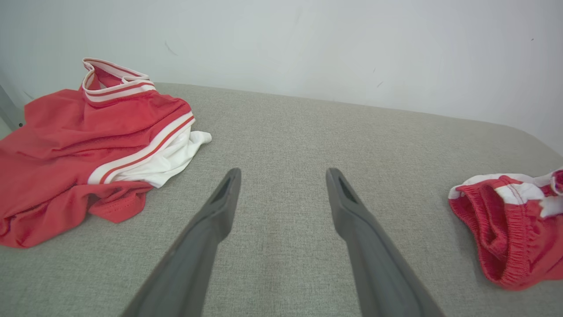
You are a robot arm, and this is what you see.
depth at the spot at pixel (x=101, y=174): 196 mm
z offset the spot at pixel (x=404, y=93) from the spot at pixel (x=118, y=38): 109 mm
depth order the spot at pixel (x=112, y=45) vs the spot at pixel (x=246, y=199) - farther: the spot at pixel (x=112, y=45)
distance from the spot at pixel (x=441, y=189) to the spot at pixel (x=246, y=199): 257 mm
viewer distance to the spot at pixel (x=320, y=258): 200 mm
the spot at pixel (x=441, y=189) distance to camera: 279 mm
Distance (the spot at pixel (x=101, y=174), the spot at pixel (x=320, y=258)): 220 mm
